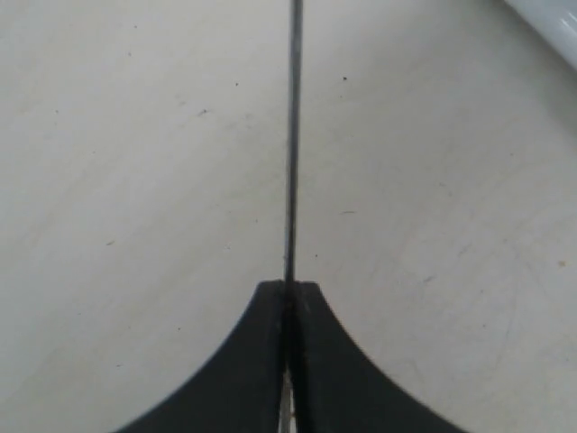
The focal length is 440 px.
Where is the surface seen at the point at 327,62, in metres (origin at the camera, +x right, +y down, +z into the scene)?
(0.020, -0.065, 0.216)

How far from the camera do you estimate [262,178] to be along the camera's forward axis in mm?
216

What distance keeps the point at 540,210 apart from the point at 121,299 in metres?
0.198

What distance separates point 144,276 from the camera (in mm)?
222

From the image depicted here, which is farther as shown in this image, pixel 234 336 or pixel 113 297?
pixel 113 297

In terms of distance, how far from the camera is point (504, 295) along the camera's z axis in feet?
0.618

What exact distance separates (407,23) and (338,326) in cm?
16.7

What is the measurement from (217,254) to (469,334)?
0.118m

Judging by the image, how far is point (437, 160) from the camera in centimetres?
20.1

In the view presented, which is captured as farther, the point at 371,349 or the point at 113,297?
the point at 113,297

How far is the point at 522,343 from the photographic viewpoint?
0.185 meters

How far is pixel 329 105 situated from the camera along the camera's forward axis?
21.3 centimetres

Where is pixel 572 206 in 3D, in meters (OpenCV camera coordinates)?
(0.120, 0.004, 0.187)

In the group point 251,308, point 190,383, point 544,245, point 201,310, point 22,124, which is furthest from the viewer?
point 22,124

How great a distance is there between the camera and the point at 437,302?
0.634ft

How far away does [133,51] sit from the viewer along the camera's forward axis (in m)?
0.239

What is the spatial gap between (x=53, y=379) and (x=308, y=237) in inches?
5.80

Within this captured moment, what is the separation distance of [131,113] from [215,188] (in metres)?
0.063

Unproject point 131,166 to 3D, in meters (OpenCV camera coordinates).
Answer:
(-0.081, -0.016, 0.231)

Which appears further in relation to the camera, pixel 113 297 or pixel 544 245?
pixel 113 297

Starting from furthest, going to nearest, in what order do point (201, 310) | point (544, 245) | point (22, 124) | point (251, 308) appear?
point (22, 124), point (201, 310), point (544, 245), point (251, 308)

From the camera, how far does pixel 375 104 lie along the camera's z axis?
0.686 feet

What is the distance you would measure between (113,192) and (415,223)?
15.1 cm
